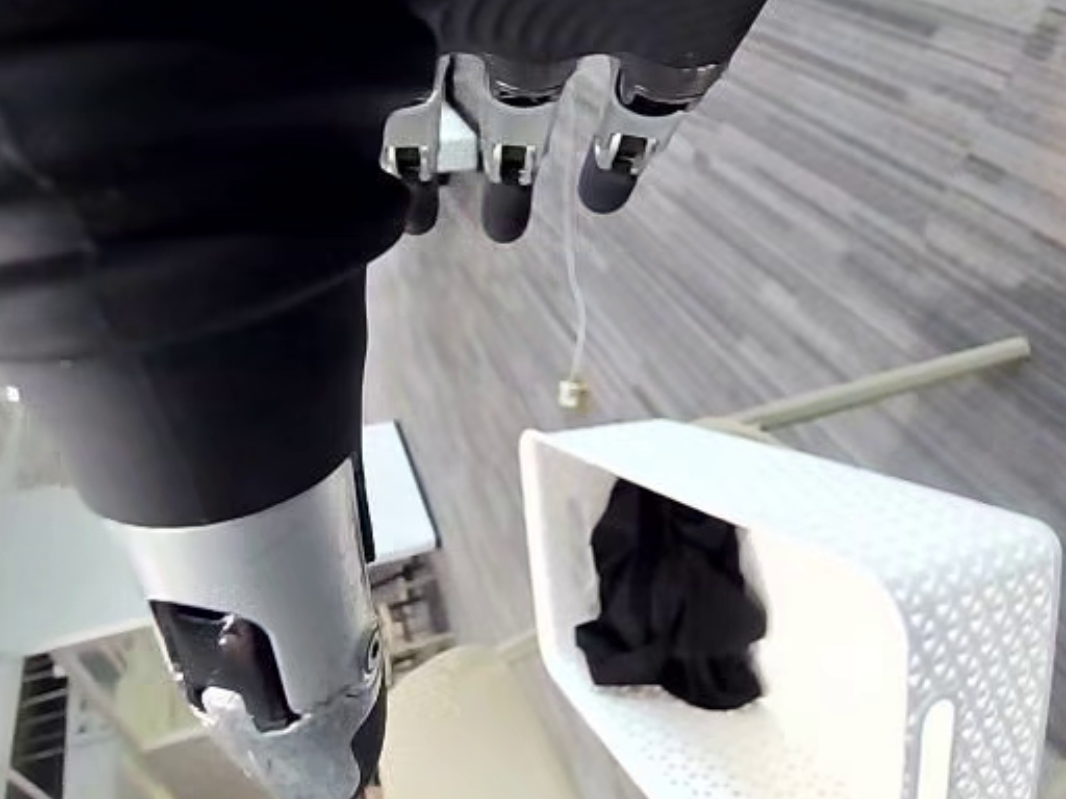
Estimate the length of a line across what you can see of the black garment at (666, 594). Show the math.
Actual size ≈ 13.7 cm
Edge pixels: (601, 584), (763, 610)
Size in pixels = √((763 - 601)² + (610 - 584)²) = 164 px
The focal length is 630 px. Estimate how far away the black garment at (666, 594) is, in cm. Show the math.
Distance from the camera = focal length · actual size / size in pixels = 630 · 13.7 / 164 = 52.6 cm
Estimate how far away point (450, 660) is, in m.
0.761
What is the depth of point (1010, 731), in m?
0.311
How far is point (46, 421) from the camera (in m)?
0.070
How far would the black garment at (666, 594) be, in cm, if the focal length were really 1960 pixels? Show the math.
Distance from the camera = focal length · actual size / size in pixels = 1960 · 13.7 / 164 = 163.7 cm
